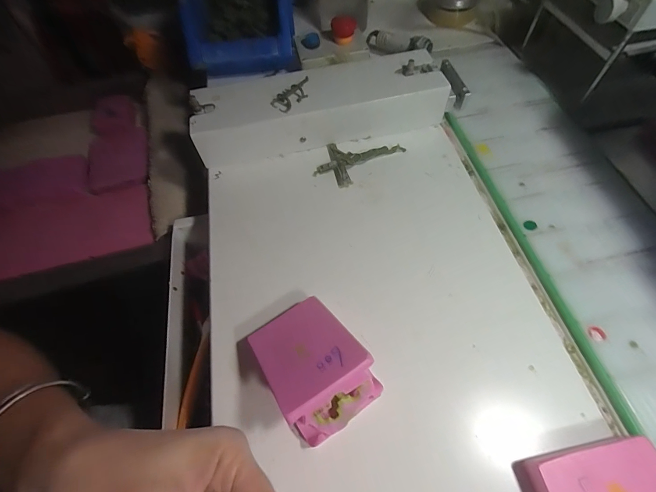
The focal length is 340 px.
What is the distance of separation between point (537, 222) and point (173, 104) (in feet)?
1.727

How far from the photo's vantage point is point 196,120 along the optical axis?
0.320 meters

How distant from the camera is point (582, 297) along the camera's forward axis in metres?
0.252

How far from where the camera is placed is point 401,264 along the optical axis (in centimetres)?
34.7

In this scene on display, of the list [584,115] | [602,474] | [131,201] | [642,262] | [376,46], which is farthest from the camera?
[131,201]

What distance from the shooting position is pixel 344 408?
21.0 cm

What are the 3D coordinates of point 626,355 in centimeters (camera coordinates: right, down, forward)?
(20.3, 7.5, 23.0)

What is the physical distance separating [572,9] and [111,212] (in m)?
0.619

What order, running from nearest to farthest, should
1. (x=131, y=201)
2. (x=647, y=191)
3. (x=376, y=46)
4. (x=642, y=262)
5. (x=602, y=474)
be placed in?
1. (x=602, y=474)
2. (x=642, y=262)
3. (x=647, y=191)
4. (x=376, y=46)
5. (x=131, y=201)

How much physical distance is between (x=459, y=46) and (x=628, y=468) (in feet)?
1.553

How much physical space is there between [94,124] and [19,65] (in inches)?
26.56

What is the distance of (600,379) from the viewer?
0.227 meters

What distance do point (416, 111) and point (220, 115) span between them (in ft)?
0.635

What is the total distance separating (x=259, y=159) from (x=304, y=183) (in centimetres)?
5.2

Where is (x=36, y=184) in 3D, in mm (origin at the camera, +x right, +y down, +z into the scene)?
(-418, -88, 485)

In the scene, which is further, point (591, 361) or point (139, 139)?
point (139, 139)

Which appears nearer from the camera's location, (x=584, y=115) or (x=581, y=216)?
(x=581, y=216)

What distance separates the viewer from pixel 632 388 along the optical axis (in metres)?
0.218

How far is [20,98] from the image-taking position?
0.985m

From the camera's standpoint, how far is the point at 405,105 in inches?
13.20

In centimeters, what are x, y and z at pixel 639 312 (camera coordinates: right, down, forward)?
(22.5, 4.8, 24.4)

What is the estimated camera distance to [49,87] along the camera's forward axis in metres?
0.954
